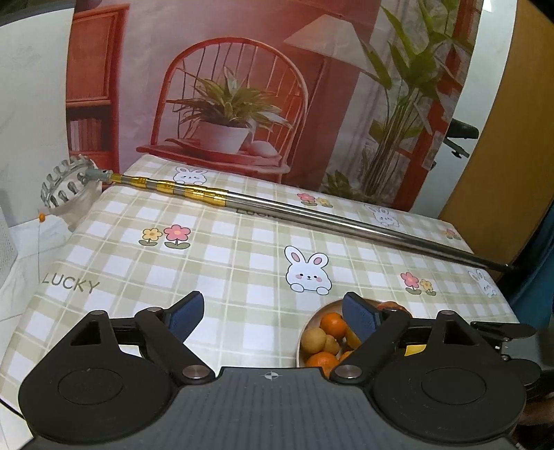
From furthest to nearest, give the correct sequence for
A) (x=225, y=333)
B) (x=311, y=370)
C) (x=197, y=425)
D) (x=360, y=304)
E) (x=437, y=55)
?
(x=437, y=55)
(x=225, y=333)
(x=360, y=304)
(x=311, y=370)
(x=197, y=425)

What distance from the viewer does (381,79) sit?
583 mm

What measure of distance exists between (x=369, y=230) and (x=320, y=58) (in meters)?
0.458

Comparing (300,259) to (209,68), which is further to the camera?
(209,68)

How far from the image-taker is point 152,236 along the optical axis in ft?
1.146

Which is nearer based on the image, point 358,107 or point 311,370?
point 311,370

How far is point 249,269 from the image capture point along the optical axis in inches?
13.78

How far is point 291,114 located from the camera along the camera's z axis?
2.115 ft

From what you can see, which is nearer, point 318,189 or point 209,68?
point 209,68

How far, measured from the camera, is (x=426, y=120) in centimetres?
66.0

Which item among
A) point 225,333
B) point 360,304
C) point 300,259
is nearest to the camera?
point 360,304

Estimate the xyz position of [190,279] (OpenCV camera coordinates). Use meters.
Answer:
(-0.104, 0.059, 0.310)

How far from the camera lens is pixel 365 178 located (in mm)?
783

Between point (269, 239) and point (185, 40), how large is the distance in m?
0.537

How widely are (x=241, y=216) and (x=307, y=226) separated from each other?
4.77 inches

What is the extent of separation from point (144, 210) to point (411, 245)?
509mm

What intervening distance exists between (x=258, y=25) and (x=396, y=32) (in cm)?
37.9

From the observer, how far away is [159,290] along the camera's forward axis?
11.15 inches

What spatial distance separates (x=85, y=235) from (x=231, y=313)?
0.804 ft

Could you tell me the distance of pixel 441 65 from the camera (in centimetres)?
53.9

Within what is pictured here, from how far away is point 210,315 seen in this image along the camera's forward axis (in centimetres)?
27.7

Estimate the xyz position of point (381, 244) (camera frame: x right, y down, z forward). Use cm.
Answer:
(21.4, 2.2, 47.6)

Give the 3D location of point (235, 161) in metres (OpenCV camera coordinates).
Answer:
(-0.107, -0.206, 0.718)
